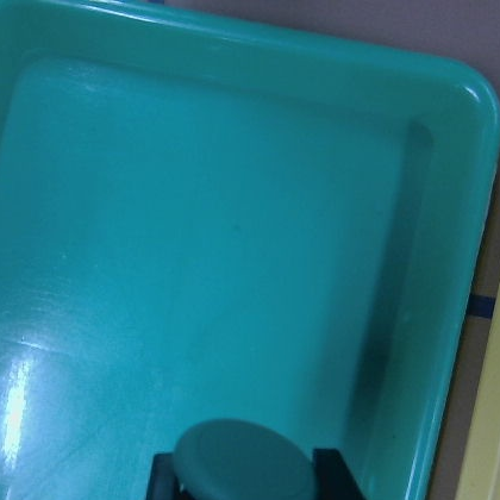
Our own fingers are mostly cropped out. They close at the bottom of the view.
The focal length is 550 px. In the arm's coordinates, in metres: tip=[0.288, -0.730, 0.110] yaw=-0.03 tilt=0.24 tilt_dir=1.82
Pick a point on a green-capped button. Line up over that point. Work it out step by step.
Green-capped button: at (238, 467)
Spot straight below the gripper: (246, 433)
Error right in the image ≈ -0.001 m
Error up in the image ≈ 0.010 m, ignoring height (the point only appears below the landing spot because of the viewpoint)
Image right, in the arm's axes = (cos(yaw), sin(yaw)) = (cos(-0.03), sin(-0.03)) = (1.000, -0.030)
Image up, in the arm's axes = (-sin(yaw), cos(yaw)) = (0.030, 1.000)
Move = error right * image right + error up * image up = -0.001 * (1.000, -0.030) + 0.010 * (0.030, 1.000) = (-0.001, 0.010) m
New position = tip + move = (0.288, -0.730) + (-0.001, 0.010) = (0.287, -0.720) m
Length of the move = sqrt((-0.001)^2 + 0.010^2) = 0.010 m
Lined up already (within 0.02 m)? 0.010 < 0.02, so yes
